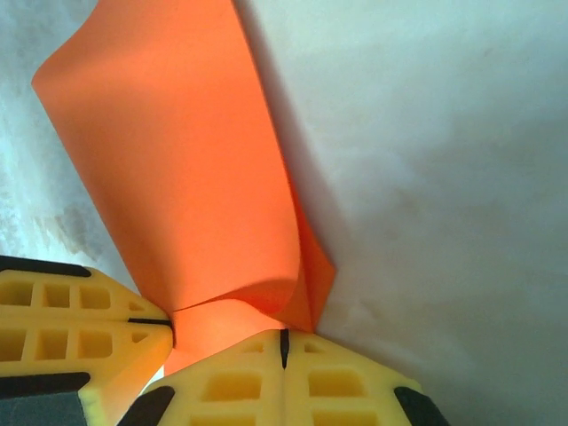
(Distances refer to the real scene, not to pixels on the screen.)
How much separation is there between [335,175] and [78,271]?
107 millimetres

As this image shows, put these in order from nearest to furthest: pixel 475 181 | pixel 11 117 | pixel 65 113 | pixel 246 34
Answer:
pixel 475 181
pixel 246 34
pixel 65 113
pixel 11 117

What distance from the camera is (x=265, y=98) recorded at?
0.081m

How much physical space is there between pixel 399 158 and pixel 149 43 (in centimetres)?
7.7

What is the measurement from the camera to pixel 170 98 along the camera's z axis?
9.9cm

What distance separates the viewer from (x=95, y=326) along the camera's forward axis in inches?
4.53

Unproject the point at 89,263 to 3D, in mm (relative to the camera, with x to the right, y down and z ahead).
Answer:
(-99, 24, 176)

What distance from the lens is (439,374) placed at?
2.78 inches

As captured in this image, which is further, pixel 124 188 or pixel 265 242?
pixel 124 188

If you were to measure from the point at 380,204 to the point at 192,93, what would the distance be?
5.8 cm

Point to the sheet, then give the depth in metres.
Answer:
[187,169], 0.103 metres

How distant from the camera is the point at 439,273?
65mm

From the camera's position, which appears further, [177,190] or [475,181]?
[177,190]

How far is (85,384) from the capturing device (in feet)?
0.326

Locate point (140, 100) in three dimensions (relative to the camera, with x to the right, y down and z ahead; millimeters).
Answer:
(-44, -36, 107)

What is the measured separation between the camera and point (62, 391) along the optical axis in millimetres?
95

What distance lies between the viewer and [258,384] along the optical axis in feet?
0.222
